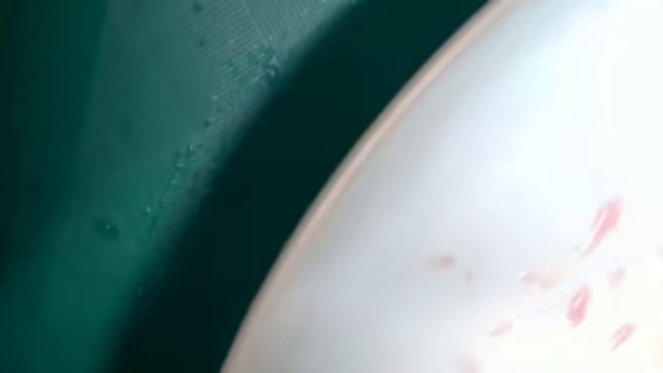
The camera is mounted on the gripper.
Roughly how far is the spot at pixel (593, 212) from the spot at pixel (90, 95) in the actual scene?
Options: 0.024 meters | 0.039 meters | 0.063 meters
0.063 meters
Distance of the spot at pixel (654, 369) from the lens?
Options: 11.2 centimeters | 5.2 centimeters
11.2 centimeters
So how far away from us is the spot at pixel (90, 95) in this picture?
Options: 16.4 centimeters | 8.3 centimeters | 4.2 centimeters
8.3 centimeters
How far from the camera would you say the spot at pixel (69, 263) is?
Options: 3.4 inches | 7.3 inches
3.4 inches
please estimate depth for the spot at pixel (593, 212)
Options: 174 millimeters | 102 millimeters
102 millimeters
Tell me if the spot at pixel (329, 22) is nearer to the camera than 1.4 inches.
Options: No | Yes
No
